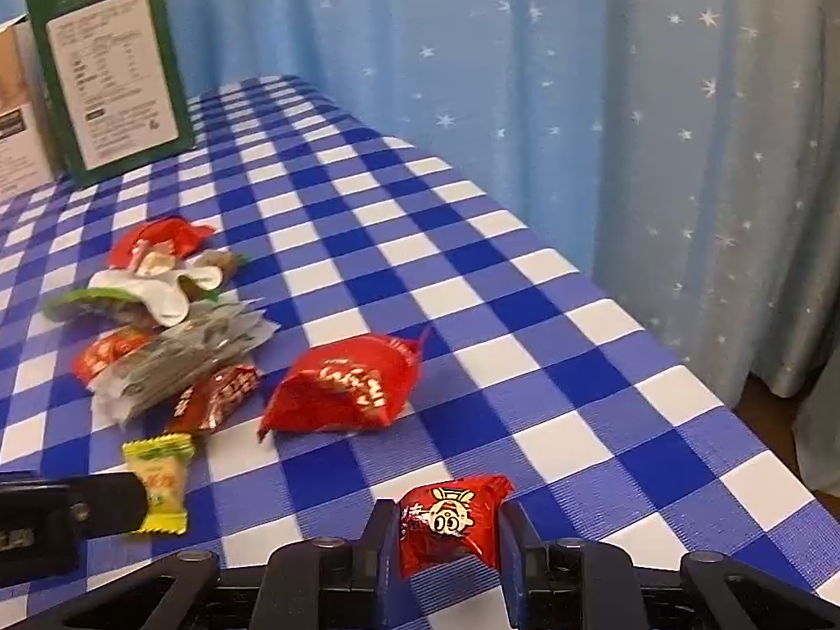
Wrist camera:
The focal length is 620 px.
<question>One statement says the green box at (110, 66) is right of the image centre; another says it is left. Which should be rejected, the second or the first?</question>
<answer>the first</answer>
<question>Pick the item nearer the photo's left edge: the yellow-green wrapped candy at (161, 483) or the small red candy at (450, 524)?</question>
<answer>the yellow-green wrapped candy</answer>
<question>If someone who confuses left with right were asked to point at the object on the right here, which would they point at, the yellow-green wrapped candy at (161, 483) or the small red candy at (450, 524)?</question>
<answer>the yellow-green wrapped candy</answer>
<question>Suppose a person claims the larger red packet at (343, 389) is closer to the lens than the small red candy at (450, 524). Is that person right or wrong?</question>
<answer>wrong</answer>
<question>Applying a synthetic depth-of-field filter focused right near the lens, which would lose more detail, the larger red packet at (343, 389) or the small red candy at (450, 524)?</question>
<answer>the larger red packet</answer>
